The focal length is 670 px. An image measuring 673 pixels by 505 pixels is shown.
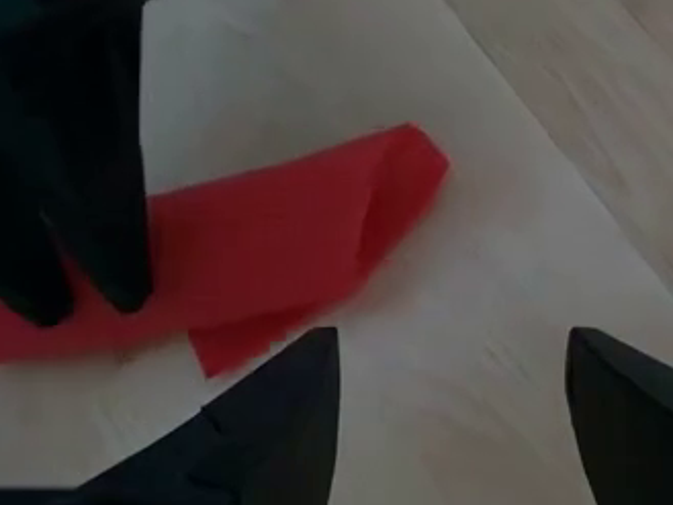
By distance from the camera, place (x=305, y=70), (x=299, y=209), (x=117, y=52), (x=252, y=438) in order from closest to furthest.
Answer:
(x=252, y=438)
(x=117, y=52)
(x=299, y=209)
(x=305, y=70)

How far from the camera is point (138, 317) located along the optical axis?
0.202 meters

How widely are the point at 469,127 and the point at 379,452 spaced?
103 mm

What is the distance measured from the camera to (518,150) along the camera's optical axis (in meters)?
0.202

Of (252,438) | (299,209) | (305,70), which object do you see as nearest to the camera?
(252,438)

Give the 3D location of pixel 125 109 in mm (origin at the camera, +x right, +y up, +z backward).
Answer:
(-52, 36, -169)

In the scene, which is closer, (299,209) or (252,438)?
(252,438)

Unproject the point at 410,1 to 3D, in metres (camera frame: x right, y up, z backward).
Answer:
(0.025, 0.085, -0.221)

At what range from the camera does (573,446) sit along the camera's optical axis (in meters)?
0.183

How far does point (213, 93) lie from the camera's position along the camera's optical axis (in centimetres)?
23.5

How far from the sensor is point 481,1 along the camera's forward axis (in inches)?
8.43

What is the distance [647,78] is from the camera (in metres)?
0.195

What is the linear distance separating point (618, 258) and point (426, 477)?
0.085 metres

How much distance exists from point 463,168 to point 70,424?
15.3 cm

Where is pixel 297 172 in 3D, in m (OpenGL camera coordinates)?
(-0.011, 0.023, -0.191)

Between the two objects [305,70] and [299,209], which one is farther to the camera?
[305,70]

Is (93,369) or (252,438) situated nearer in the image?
(252,438)

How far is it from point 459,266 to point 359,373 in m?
0.044

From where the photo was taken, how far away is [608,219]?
191 mm

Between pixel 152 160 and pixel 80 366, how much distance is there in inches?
2.91

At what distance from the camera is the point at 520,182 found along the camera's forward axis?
0.200 m

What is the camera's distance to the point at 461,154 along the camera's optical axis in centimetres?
20.7

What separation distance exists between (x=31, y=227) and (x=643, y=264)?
6.78 inches
